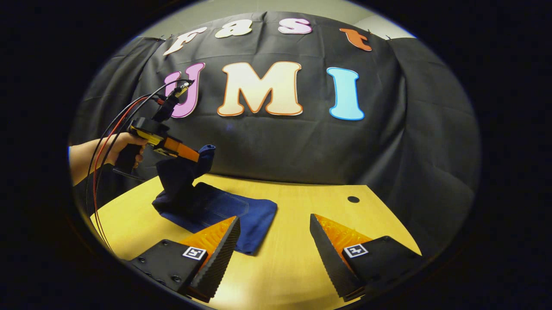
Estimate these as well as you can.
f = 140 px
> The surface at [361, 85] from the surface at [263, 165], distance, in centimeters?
63.9
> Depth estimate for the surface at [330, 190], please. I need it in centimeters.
57.6
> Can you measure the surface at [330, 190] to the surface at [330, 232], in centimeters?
52.4
